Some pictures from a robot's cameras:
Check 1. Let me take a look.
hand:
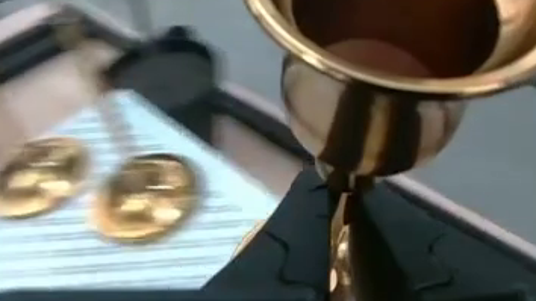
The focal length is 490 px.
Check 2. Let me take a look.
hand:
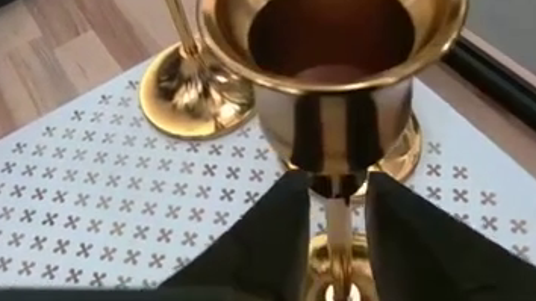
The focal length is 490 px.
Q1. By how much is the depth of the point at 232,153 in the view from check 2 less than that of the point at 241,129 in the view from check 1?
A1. 28.8 centimeters

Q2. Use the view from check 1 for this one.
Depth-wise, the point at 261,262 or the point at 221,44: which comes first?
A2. The point at 261,262

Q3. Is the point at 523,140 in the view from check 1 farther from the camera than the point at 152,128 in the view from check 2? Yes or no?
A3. Yes

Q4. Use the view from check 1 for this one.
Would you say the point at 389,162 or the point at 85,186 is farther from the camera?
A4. The point at 85,186

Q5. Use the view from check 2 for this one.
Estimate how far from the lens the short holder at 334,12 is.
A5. 10.2 centimeters

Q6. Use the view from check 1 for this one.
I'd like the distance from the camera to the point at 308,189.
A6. 9.2 centimeters

